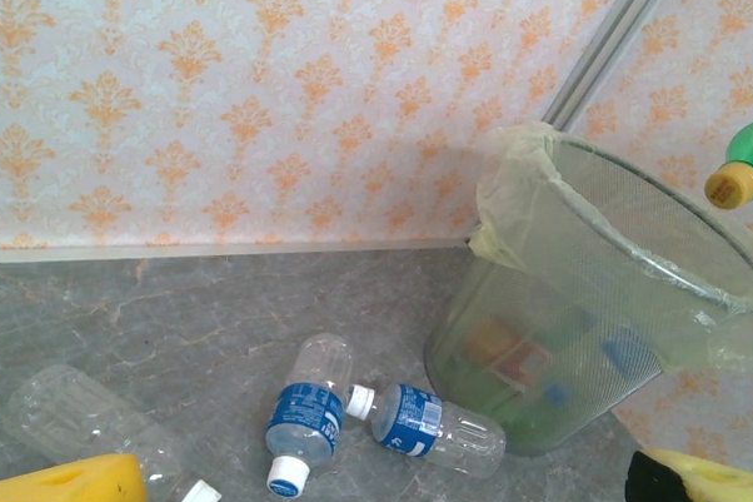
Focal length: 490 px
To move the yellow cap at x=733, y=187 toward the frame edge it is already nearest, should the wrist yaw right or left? left
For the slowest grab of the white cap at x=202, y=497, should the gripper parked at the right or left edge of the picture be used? right
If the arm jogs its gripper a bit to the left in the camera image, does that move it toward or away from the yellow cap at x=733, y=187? away from
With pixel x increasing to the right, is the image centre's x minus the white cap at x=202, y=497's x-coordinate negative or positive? positive
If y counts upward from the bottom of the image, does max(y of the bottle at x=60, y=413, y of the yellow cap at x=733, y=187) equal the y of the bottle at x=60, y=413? no
